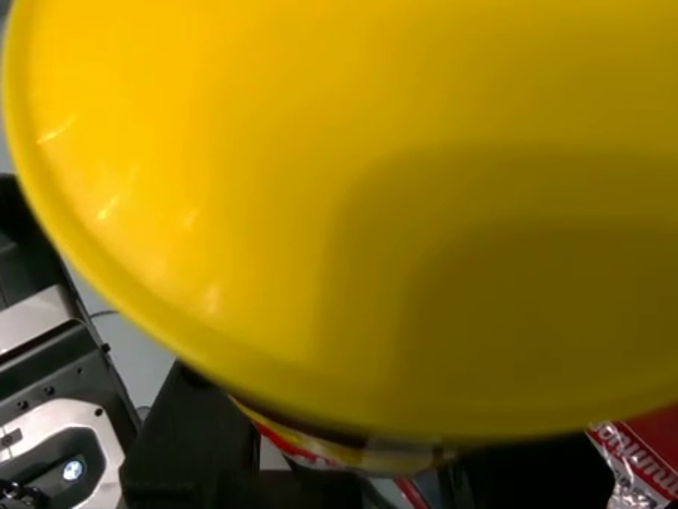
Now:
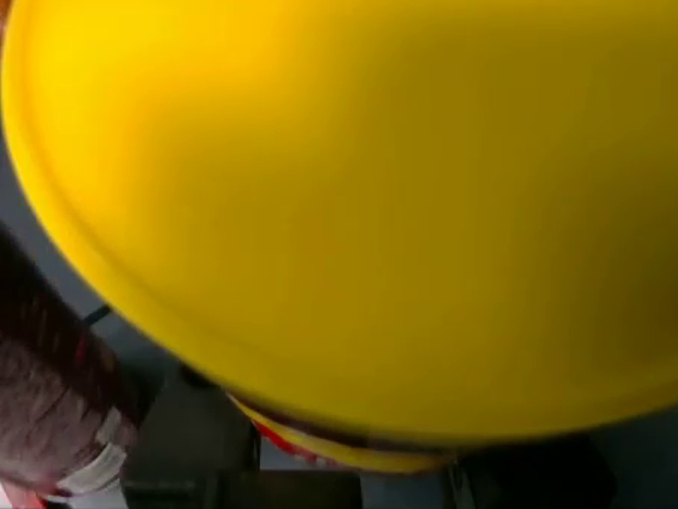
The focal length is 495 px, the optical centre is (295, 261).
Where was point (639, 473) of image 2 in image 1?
out of view
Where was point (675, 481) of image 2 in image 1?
out of view
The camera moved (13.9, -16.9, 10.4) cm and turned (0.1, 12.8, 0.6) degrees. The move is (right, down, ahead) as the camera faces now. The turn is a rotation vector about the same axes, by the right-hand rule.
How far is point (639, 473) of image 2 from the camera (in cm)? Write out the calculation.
Match in image 1: out of view, so can't triangulate
Depth: about 24.2 cm
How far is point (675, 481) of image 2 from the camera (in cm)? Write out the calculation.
Match in image 1: out of view, so can't triangulate
Depth: about 24.1 cm
